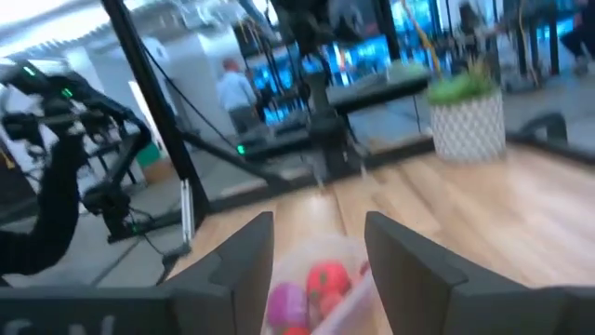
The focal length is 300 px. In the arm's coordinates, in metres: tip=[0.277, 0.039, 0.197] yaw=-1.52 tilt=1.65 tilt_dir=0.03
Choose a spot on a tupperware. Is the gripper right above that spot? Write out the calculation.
Tupperware: at (311, 290)
Spot straight below the gripper: below the image
Gap right in the image ≈ -0.050 m
Gap up in the image ≈ 0.184 m
Image right, in the arm's axes = (cos(yaw), sin(yaw)) = (cos(-1.52), sin(-1.52)) = (0.051, -0.999)
Image up, in the arm's axes = (-sin(yaw), cos(yaw)) = (0.999, 0.051)
Move = gap right × image right + gap up × image up = -0.050 × (0.051, -0.999) + 0.184 × (0.999, 0.051) = (0.181, 0.059) m
Goal = tip + move = (0.277, 0.039) + (0.181, 0.059) = (0.458, 0.098) m
Length of the move = √(0.181² + 0.059²) = 0.190 m
Lined up (within 0.02 m)? 0.190 ≥ 0.02, so no
